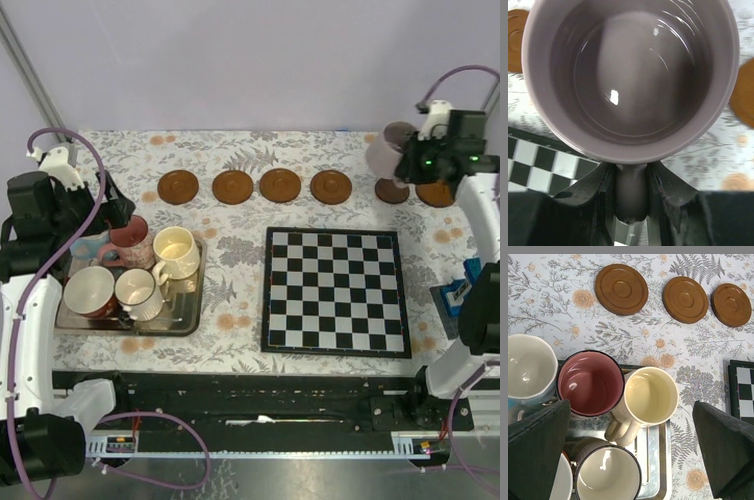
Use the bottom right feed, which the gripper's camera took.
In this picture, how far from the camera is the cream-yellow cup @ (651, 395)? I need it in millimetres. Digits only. 418
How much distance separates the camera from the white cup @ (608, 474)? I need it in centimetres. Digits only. 36.3
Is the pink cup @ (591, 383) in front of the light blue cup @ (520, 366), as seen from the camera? no
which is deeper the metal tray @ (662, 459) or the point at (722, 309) point at (722, 309)
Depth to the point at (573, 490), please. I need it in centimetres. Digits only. 33.8
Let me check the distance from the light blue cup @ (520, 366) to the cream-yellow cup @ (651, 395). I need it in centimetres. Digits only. 22.8
